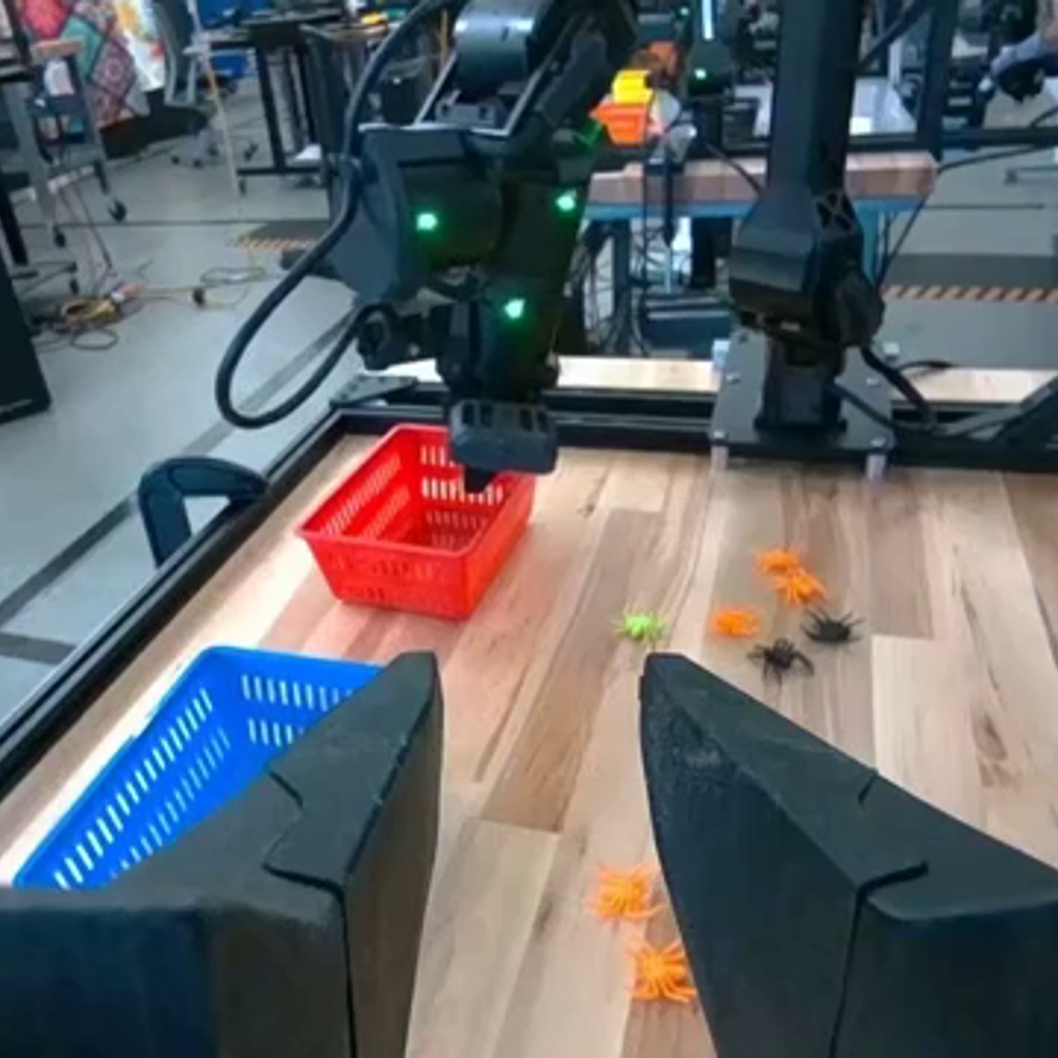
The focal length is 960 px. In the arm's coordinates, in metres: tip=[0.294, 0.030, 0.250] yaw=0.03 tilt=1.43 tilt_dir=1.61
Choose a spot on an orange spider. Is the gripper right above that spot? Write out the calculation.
Orange spider: at (665, 983)
Where the gripper would land: below the image
Gap right in the image ≈ 0.040 m
Gap up in the image ≈ 0.149 m
Image right, in the arm's axes = (cos(yaw), sin(yaw)) = (cos(0.03), sin(0.03)) = (1.000, 0.030)
Image up, in the arm's axes = (-sin(yaw), cos(yaw)) = (-0.030, 1.000)
Move = gap right × image right + gap up × image up = 0.040 × (1.000, 0.030) + 0.149 × (-0.030, 1.000) = (0.036, 0.150) m
Goal = tip + move = (0.294, 0.030) + (0.036, 0.150) = (0.330, 0.180) m
Distance to move = √(0.036² + 0.150²) = 0.154 m
Lined up (within 0.02 m)? 0.154 ≥ 0.02, so no
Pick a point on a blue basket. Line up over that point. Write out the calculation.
Blue basket: at (254, 695)
Where the gripper would land: below the image
Gap right in the image ≈ -0.136 m
Gap up in the image ≈ 0.292 m
Image right, in the arm's axes = (cos(yaw), sin(yaw)) = (cos(0.03), sin(0.03)) = (1.000, 0.030)
Image up, in the arm's axes = (-sin(yaw), cos(yaw)) = (-0.030, 1.000)
Move = gap right × image right + gap up × image up = -0.136 × (1.000, 0.030) + 0.292 × (-0.030, 1.000) = (-0.145, 0.288) m
Goal = tip + move = (0.294, 0.030) + (-0.145, 0.288) = (0.149, 0.318) m
Distance to move = √((-0.145)² + 0.288²) = 0.322 m
Lined up before moving (within 0.02 m)? 0.322 ≥ 0.02, so no
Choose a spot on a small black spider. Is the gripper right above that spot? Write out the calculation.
Small black spider: at (783, 659)
Where the gripper would land: below the image
Gap right in the image ≈ 0.137 m
Gap up in the image ≈ 0.331 m
Image right, in the arm's axes = (cos(yaw), sin(yaw)) = (cos(0.03), sin(0.03)) = (1.000, 0.030)
Image up, in the arm's axes = (-sin(yaw), cos(yaw)) = (-0.030, 1.000)
Move = gap right × image right + gap up × image up = 0.137 × (1.000, 0.030) + 0.331 × (-0.030, 1.000) = (0.127, 0.335) m
Goal = tip + move = (0.294, 0.030) + (0.127, 0.335) = (0.421, 0.365) m
Distance to move = √(0.127² + 0.335²) = 0.358 m
Lined up (within 0.02 m)? 0.358 ≥ 0.02, so no
